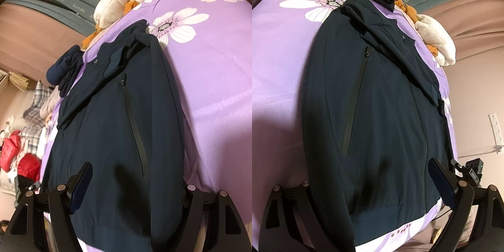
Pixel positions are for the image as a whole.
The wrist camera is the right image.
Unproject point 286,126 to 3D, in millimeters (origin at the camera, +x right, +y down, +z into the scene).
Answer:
(-80, 0, 83)

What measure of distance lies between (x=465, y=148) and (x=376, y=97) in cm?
112.6

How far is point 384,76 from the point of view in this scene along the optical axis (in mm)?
197

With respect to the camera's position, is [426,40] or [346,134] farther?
[426,40]

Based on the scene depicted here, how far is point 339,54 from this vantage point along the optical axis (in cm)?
13.5

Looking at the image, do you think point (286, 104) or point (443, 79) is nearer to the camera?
point (286, 104)

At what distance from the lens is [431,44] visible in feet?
2.10

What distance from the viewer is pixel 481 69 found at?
0.97m

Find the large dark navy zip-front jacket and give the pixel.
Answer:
[386,120]

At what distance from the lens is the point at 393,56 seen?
228mm

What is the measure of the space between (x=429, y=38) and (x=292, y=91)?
876mm

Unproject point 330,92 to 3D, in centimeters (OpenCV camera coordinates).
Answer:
(-5.0, -3.5, 11.7)

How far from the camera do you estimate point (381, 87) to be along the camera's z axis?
0.18 m

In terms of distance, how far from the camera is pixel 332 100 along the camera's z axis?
117 millimetres

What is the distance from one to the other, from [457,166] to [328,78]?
33.7cm

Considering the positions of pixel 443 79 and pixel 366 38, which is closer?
pixel 366 38

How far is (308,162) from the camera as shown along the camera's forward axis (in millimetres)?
71

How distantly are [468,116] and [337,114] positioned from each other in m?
1.29
